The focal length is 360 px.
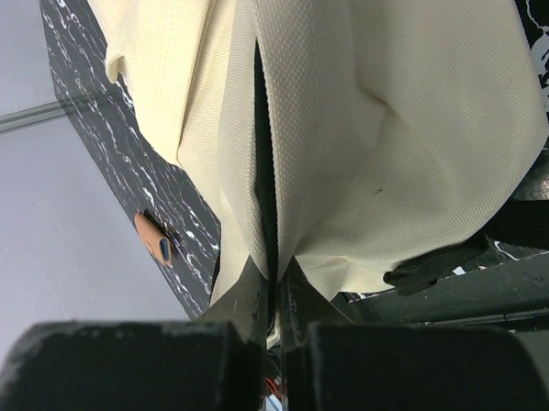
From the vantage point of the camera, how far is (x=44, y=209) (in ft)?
2.735

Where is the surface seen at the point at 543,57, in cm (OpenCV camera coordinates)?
(11.6, -6.4, 15.4)

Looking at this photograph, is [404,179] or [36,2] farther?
[36,2]

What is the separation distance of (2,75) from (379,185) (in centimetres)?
91.3

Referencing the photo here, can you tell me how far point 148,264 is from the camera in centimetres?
87.6

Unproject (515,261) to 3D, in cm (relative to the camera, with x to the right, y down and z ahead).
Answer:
(13.8, 3.2, 20.2)

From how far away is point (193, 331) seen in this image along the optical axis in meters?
0.037

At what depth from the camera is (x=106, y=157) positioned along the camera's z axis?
789 mm

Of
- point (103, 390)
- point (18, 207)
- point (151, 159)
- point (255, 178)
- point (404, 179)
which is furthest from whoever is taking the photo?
point (18, 207)

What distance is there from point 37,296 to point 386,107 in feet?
2.812

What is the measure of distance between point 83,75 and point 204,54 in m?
0.558

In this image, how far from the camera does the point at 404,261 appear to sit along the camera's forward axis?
19.3 cm

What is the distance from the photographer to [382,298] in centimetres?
31.1

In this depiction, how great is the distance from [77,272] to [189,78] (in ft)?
2.444

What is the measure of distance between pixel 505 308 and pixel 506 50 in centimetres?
16.5

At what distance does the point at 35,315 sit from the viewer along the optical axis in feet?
2.475

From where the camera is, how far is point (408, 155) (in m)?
0.167

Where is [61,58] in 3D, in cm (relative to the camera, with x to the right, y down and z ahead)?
(-42.7, -29.5, 72.2)

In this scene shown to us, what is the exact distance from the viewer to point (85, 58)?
0.606 m

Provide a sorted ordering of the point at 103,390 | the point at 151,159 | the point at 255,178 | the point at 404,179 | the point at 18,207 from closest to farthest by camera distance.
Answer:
1. the point at 103,390
2. the point at 255,178
3. the point at 404,179
4. the point at 151,159
5. the point at 18,207

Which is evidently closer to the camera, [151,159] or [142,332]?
[142,332]

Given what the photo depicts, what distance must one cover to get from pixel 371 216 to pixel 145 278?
798mm

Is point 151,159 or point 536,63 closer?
point 536,63
